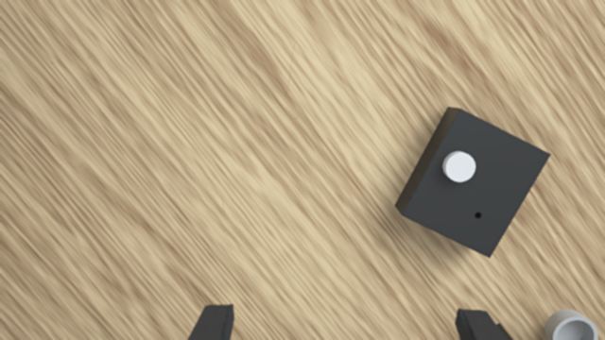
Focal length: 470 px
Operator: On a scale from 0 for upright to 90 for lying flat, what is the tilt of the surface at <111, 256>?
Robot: 90°
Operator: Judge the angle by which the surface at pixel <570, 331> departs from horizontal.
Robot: 0°
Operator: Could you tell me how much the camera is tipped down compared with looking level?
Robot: 80°
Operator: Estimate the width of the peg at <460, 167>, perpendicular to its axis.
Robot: 0.02 m
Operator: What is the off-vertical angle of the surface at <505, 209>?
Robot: 90°
